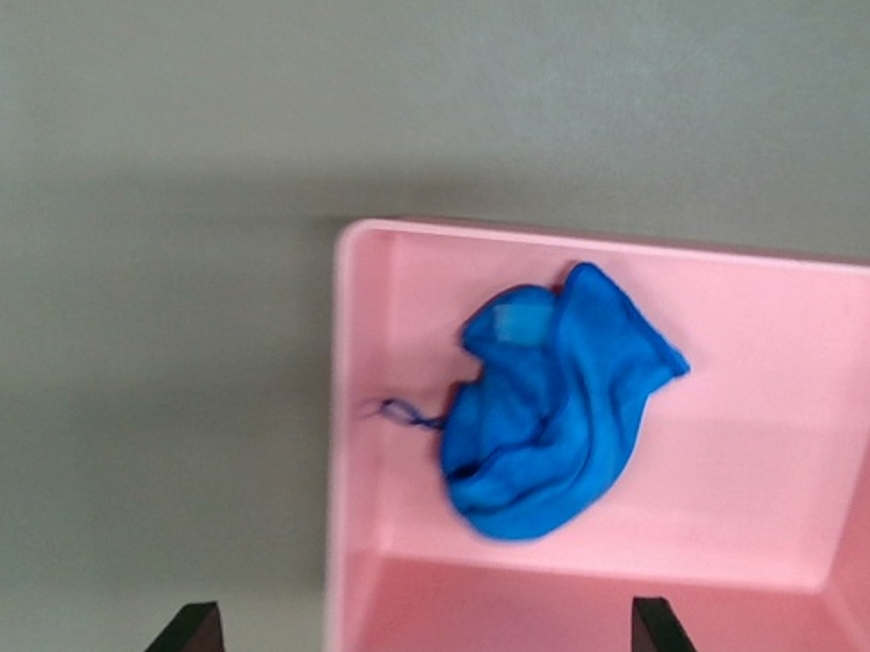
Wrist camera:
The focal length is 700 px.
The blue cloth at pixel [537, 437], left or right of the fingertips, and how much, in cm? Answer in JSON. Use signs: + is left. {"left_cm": -5.0}
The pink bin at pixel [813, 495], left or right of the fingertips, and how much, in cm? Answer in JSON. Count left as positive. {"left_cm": -22.8}
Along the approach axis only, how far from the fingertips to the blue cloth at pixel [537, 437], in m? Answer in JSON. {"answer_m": 0.236}
